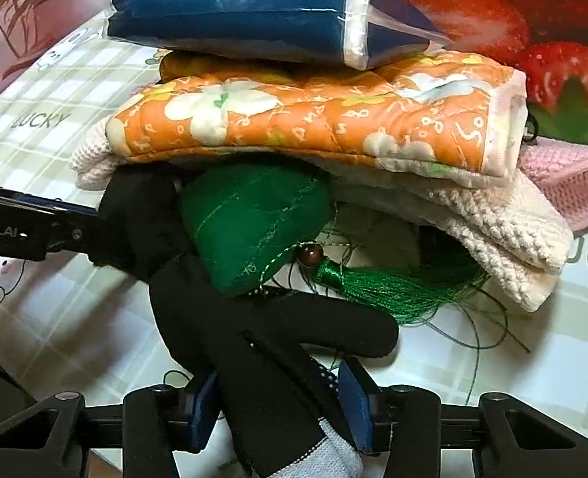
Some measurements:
depth of pixel x=137, y=307 relative to pixel x=237, y=396, how much more
a. 72 millimeters
b. 155 millimeters
Answer: a
depth of pixel x=298, y=408 relative to pixel x=461, y=421, how much more
a. 23 millimeters
b. 47 millimeters
Answer: b
depth of pixel x=119, y=258 relative to pixel x=274, y=382, how much more
a. 66 millimeters
b. 33 millimeters
c. 16 millimeters
d. 133 millimeters
Answer: a
How far does pixel x=335, y=29 lie from the point of view of this shot?
a. 141 millimeters
b. 212 millimeters
Answer: a
Find the distance between pixel x=461, y=421 and pixel x=237, y=396.
a. 21 millimeters
b. 79 millimeters
c. 154 millimeters
d. 41 millimeters
Answer: b
If I drew a straight line from pixel x=298, y=408 to pixel x=137, y=307, how long would it be?
a. 116 millimeters
b. 196 millimeters
c. 330 millimeters
d. 69 millimeters
Answer: a
